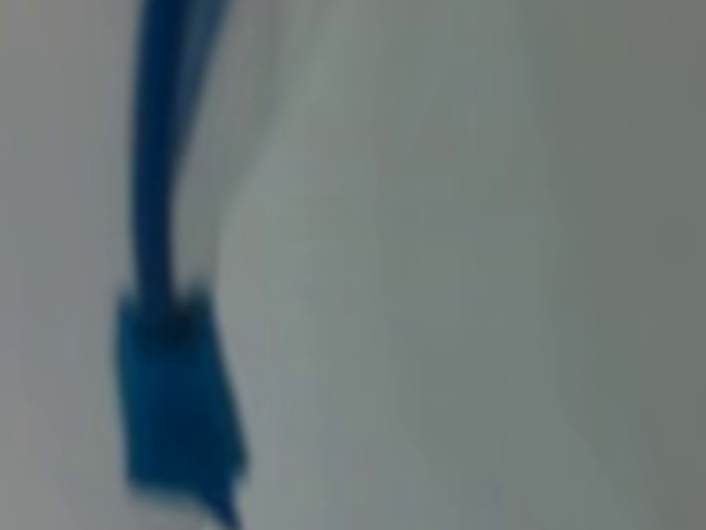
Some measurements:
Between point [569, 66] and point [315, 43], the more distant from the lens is point [315, 43].
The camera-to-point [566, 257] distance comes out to 27.5 centimetres.
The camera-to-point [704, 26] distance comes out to 22.8 centimetres.
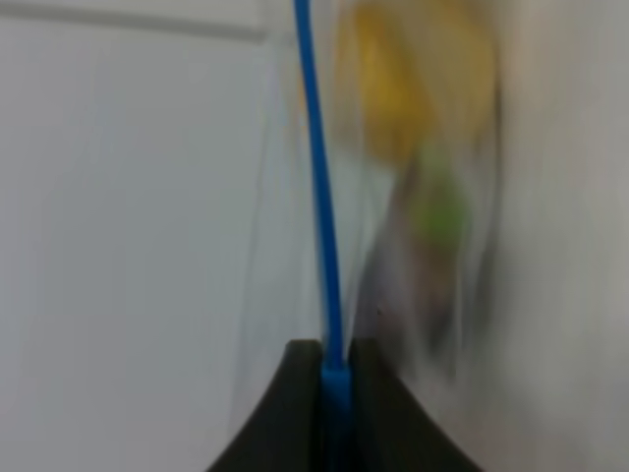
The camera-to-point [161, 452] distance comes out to 41.8 centimetres.
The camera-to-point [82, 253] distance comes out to 43.2 centimetres.
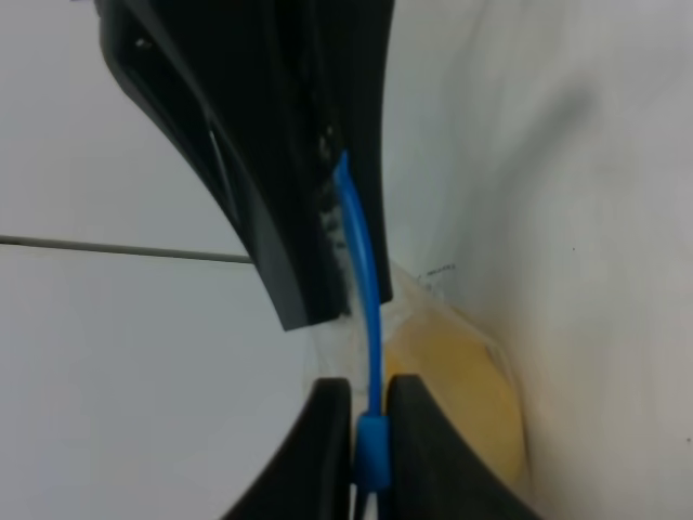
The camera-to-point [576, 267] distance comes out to 26.2 centimetres.
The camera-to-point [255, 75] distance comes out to 13.9 centimetres.
